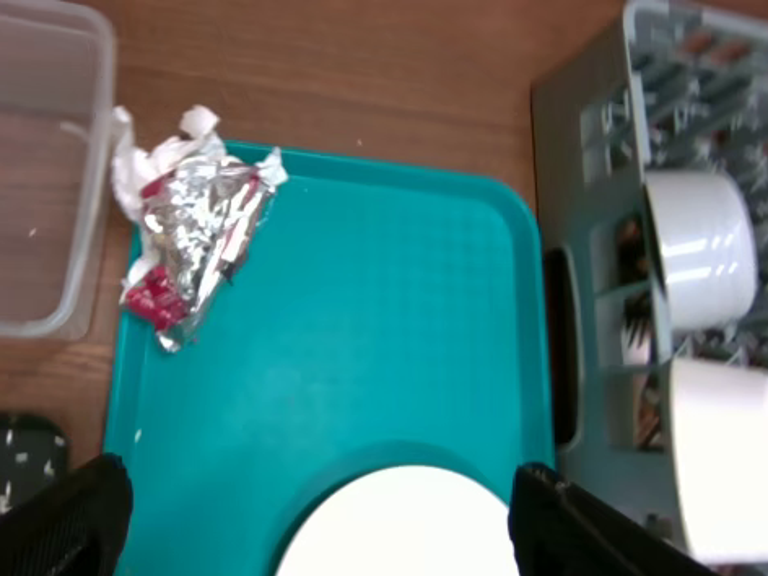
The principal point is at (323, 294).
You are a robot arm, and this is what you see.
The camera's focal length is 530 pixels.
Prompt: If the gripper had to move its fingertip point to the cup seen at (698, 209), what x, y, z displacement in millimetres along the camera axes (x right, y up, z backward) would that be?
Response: (228, 85, -220)

